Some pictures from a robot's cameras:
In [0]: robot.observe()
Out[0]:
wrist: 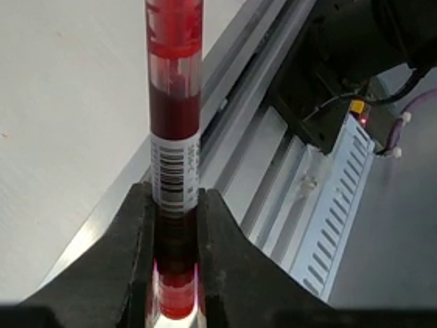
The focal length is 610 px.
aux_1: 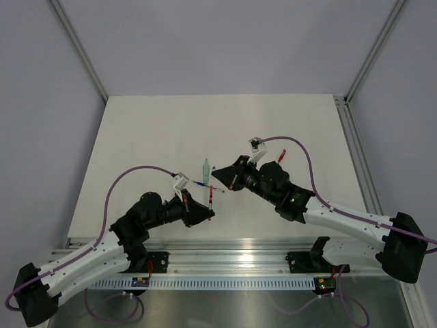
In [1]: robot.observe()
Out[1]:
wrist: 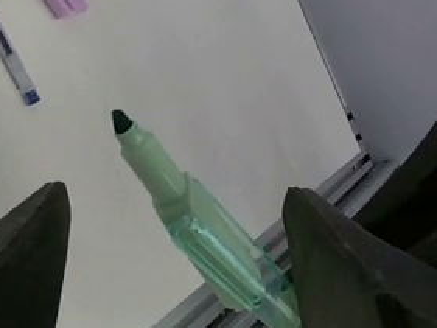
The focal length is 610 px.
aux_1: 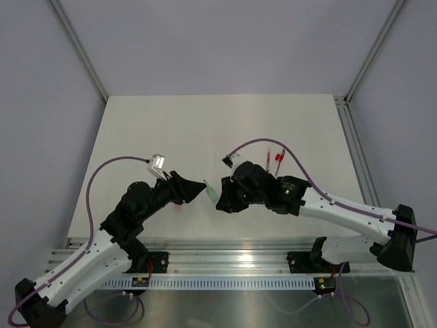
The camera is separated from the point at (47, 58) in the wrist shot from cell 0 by 0.325 metres.
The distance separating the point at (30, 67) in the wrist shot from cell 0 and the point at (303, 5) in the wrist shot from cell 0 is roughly 0.277 metres.
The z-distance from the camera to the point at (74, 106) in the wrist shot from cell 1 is 0.410 metres.
